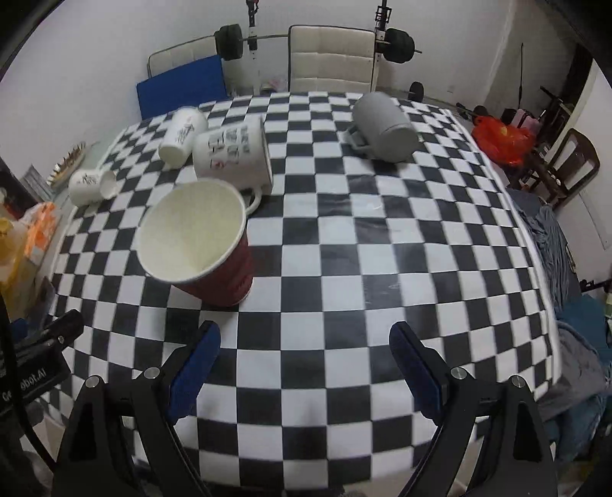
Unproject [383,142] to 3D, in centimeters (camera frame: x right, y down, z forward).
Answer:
(11.5, -16.9, 30.2)

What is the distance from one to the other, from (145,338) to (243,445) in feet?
0.522

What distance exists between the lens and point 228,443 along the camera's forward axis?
0.173m

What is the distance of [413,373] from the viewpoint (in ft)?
0.285

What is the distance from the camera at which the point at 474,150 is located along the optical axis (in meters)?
0.388

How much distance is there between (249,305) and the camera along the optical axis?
0.240 m

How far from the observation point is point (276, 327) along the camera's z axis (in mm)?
230

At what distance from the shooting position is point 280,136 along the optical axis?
1.206 ft

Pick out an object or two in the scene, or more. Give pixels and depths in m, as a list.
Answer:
- white printed mug [233,153]: 0.236 m
- grey mug [383,124]: 0.289 m

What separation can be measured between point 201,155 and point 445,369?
28.7 centimetres

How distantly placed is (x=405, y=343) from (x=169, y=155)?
1.316 ft

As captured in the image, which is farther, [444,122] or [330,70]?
[330,70]

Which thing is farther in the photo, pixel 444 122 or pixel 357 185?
pixel 444 122

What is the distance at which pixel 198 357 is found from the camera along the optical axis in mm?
91

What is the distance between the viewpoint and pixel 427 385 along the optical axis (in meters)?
0.075

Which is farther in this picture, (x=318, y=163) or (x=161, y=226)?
(x=318, y=163)

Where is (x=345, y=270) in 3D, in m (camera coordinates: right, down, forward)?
(0.045, 0.012, 0.259)

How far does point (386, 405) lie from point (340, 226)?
0.209 m
